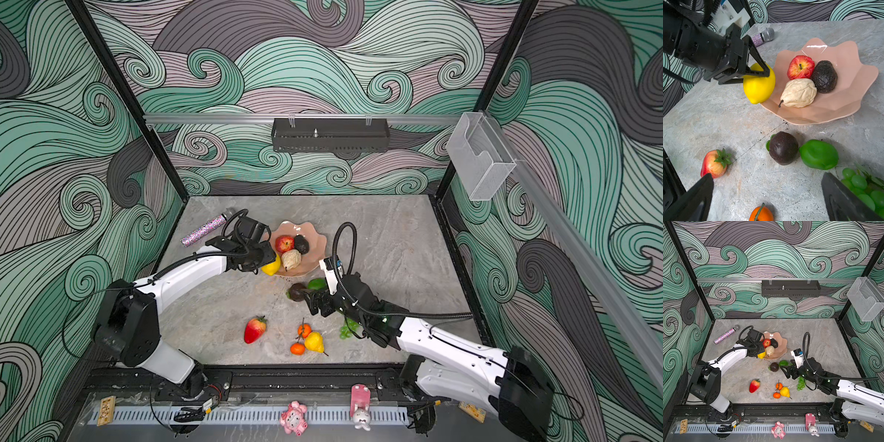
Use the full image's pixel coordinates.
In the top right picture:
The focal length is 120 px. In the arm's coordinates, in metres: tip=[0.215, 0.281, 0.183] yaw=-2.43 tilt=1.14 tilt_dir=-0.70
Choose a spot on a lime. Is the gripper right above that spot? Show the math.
Lime: pixel (818, 154)
Where the gripper would land: (797, 197)
Offset right in the image ≈ 0.050 m
Offset up in the image ≈ 0.052 m
Image right, in the arm's axes = (cos(yaw), sin(yaw)) = (cos(-2.43), sin(-2.43)) = (-0.757, -0.653)
Image up, in the arm's axes = (-sin(yaw), cos(yaw)) = (0.653, -0.757)
Move = offset right × image right + offset up × image up = 0.050 × (-0.757, -0.653) + 0.052 × (0.653, -0.757) = (-0.004, -0.072) m
Target = tip + move = (0.215, 0.281) + (-0.004, -0.072) = (0.211, 0.209) m
Distance to move = √((-0.004)² + (-0.072)²) = 0.072 m
Lined up (within 0.02 m)? 0.072 ≥ 0.02, so no
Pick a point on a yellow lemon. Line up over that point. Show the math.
Yellow lemon: pixel (758, 88)
Where the gripper would land: (797, 197)
Offset right in the image ≈ -0.039 m
Offset up in the image ≈ 0.168 m
Image right, in the arm's axes = (cos(yaw), sin(yaw)) = (cos(-2.43), sin(-2.43)) = (-0.757, -0.653)
Image up, in the arm's axes = (-sin(yaw), cos(yaw)) = (0.653, -0.757)
Move = offset right × image right + offset up × image up = -0.039 × (-0.757, -0.653) + 0.168 × (0.653, -0.757) = (0.139, -0.102) m
Target = tip + move = (0.215, 0.281) + (0.139, -0.102) = (0.354, 0.179) m
Distance to move = √(0.139² + (-0.102)²) = 0.172 m
Already lined up (within 0.02 m)? 0.172 ≥ 0.02, so no
